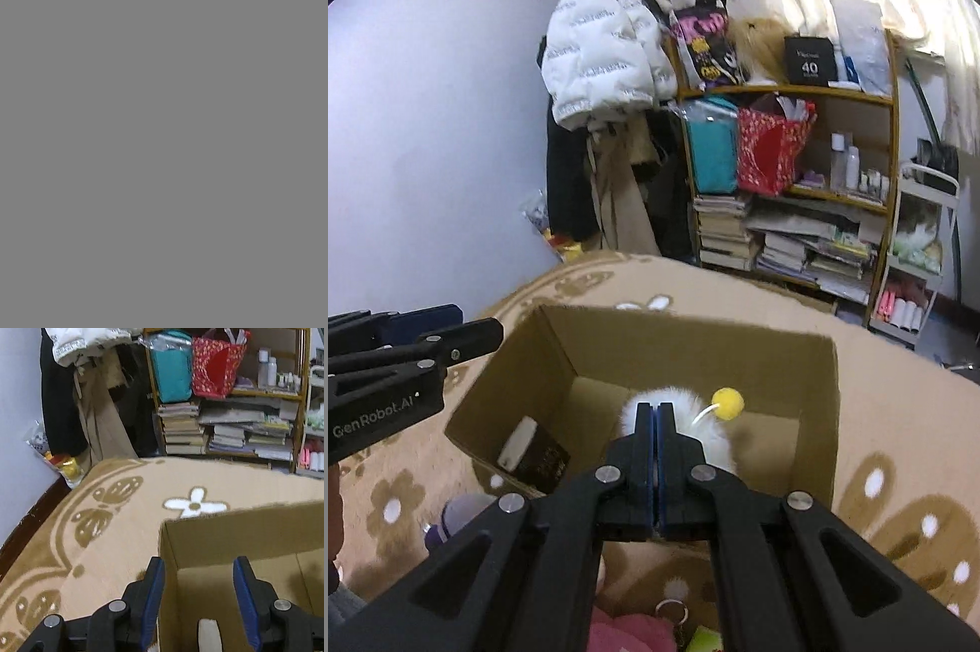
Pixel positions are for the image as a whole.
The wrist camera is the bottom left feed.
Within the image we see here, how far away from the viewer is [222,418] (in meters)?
0.994

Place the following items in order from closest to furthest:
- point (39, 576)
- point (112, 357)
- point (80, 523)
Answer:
point (39, 576)
point (80, 523)
point (112, 357)

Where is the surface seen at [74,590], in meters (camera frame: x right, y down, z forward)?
(-0.139, 0.147, 0.298)

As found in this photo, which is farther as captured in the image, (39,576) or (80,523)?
(80,523)

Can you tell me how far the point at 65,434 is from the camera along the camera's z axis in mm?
961

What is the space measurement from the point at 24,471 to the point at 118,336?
79.4 cm

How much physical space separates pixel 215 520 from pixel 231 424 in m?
0.906

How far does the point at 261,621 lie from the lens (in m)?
0.064

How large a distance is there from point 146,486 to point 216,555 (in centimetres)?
23.6

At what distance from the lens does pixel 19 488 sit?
39.54 inches

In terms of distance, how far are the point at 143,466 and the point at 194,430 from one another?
1.944ft

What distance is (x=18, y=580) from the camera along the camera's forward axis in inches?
13.42

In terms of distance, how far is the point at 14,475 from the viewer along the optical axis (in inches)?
38.07

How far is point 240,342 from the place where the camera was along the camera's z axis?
2.224 feet

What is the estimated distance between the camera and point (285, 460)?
38.38 inches

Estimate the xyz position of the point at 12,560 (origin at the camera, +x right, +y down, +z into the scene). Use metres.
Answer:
(-0.813, 0.346, 0.957)

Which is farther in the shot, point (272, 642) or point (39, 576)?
point (39, 576)
